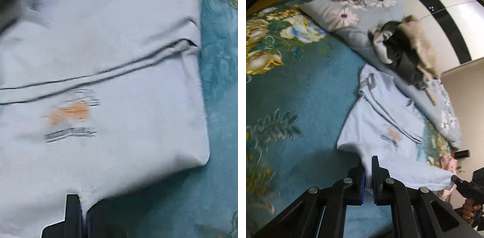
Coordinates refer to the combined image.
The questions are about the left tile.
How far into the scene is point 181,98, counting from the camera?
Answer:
26.4 centimeters or so.
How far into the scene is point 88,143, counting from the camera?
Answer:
31.1 centimeters or so.
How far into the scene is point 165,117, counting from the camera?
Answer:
27.0 centimeters or so.
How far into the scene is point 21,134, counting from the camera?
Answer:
37.3 centimeters or so.
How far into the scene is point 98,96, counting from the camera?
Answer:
31.7 centimeters or so.
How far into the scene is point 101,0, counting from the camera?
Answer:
34.5 centimeters or so.
